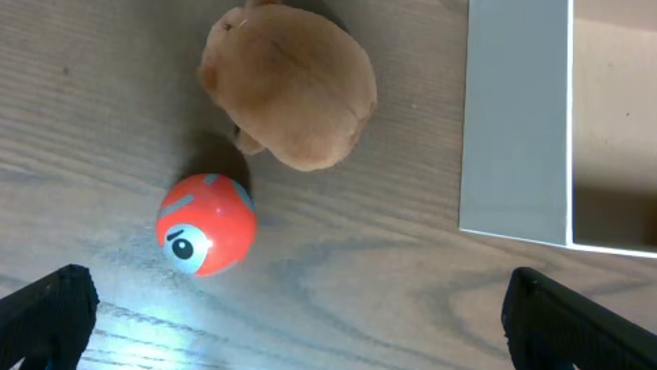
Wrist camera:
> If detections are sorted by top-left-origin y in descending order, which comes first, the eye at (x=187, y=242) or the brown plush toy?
the eye
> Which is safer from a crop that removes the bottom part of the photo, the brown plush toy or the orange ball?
the brown plush toy
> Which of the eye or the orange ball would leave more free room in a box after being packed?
the eye
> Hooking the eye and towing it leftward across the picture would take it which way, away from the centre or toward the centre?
away from the centre
